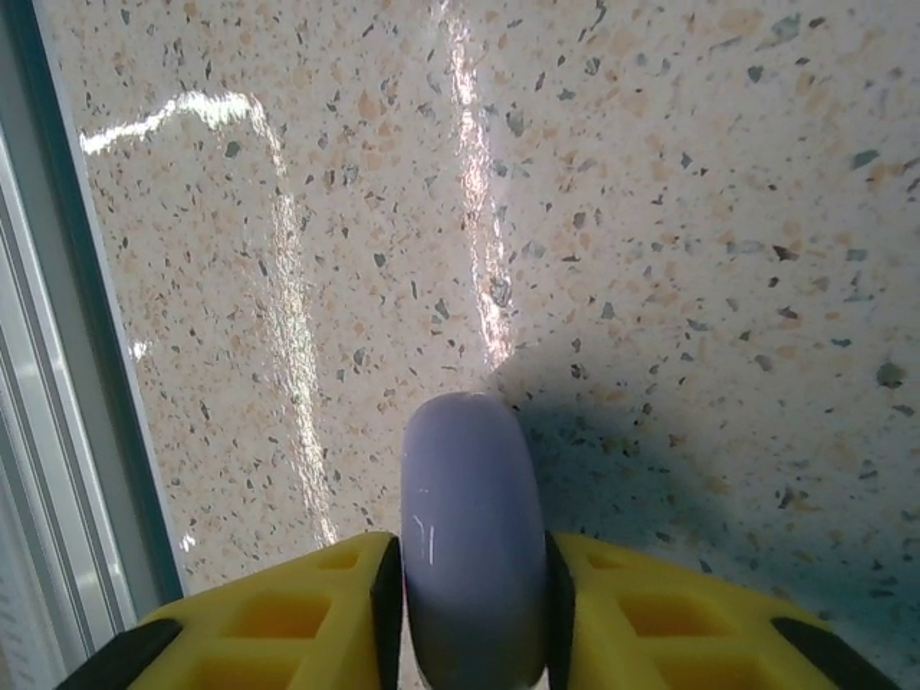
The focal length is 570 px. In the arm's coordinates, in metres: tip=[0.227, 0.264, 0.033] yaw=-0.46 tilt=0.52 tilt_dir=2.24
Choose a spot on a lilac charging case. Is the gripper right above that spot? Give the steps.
Lilac charging case: at (472, 523)
Spot straight below the gripper: (470, 559)
Gap right in the picture ~ 0.008 m
Gap up in the picture ~ 0.016 m
Picture right, in the arm's axes = (cos(yaw), sin(yaw)) = (cos(-0.46), sin(-0.46)) = (0.896, -0.444)
Picture up, in the arm's axes = (-sin(yaw), cos(yaw)) = (0.444, 0.896)
Move = gap right * picture right + gap up * picture up = 0.008 * (0.896, -0.444) + 0.016 * (0.444, 0.896) = (0.014, 0.011) m
New position = tip + move = (0.227, 0.264) + (0.014, 0.011) = (0.241, 0.275) m
Length of the move = sqrt(0.014**2 + 0.011**2) = 0.018 m
Lined up (within 0.02 m)? 0.018 < 0.02, so yes
